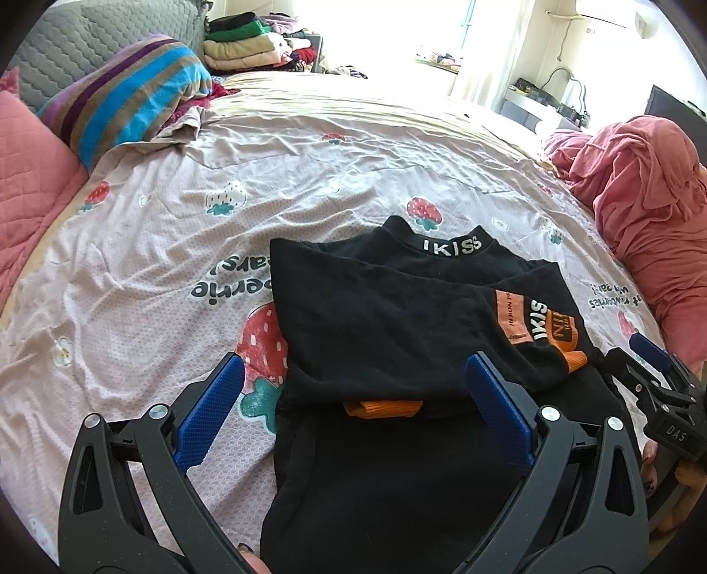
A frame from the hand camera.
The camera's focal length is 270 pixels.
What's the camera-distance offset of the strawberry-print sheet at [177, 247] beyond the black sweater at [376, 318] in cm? 3.7 cm.
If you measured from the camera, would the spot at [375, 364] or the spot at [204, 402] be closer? The spot at [204, 402].
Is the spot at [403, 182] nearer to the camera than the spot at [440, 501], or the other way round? The spot at [440, 501].
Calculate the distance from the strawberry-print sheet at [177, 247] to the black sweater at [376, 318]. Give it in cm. 23.0 cm.
